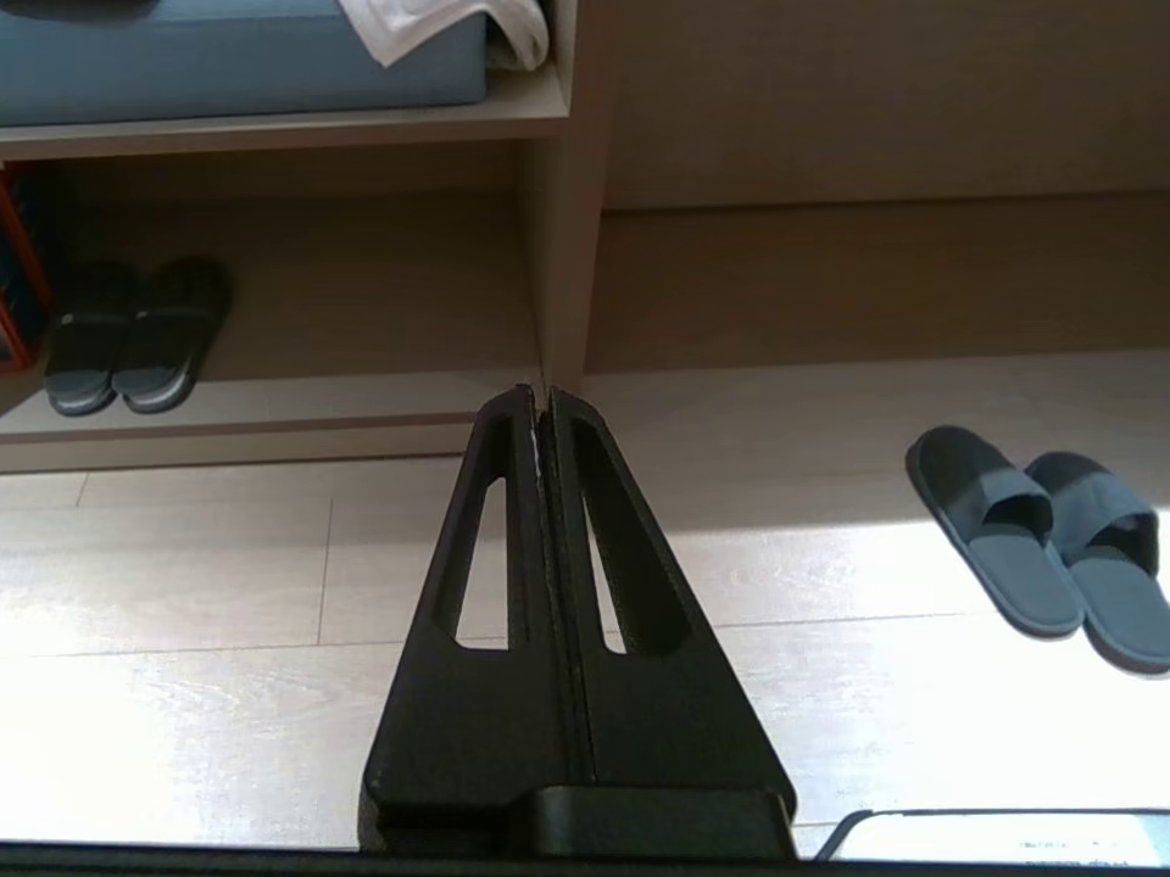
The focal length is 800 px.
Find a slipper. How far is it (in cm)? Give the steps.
Pixel: (987, 503)
Endpoints: (936, 428), (1077, 628)
Size in pixels = √((1077 − 936)² + (628 − 428)²) = 245 px
Real size ≈ 26.1 cm
Depth = focal length × real size / size in pixels = 800 × 26.1 / 245 = 85.2 cm
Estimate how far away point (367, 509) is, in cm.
93.3
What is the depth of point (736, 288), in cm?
118.5
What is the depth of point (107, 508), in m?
0.94
